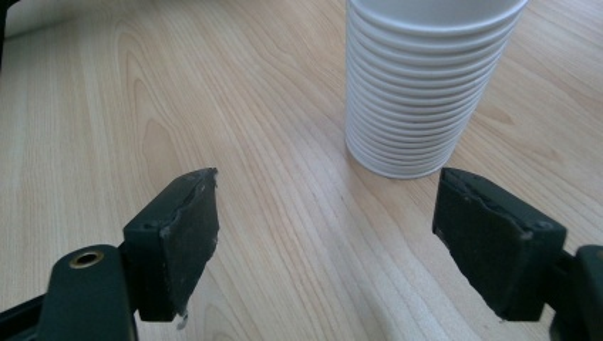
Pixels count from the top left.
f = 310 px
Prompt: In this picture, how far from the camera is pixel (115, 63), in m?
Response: Depth: 0.297 metres.

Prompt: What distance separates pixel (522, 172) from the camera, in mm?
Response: About 187 millimetres from the camera.

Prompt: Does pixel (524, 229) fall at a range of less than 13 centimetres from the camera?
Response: Yes

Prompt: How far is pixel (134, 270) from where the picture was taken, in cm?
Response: Roughly 6.6 centimetres from the viewpoint.

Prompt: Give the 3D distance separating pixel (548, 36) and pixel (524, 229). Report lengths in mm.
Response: Roughly 271 millimetres.

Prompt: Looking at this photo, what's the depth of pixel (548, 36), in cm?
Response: 25.0 centimetres from the camera.

